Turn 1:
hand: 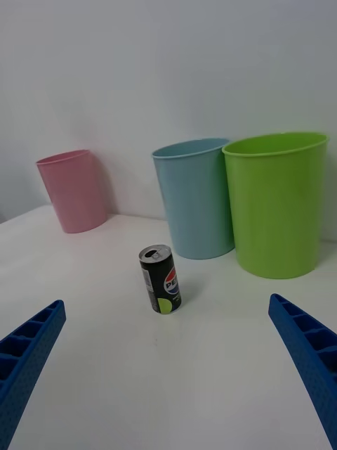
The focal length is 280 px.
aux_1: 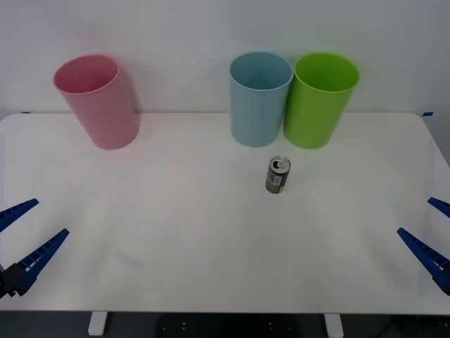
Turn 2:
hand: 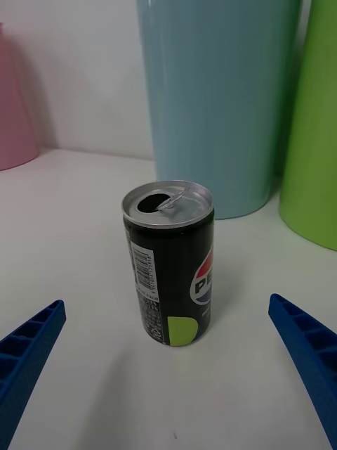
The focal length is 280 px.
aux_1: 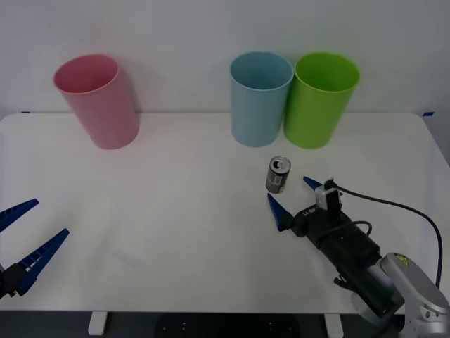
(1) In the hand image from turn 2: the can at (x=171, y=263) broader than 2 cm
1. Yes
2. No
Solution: 1. Yes
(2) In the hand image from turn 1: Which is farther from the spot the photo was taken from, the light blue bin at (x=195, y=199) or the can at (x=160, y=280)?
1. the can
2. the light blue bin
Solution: 2. the light blue bin
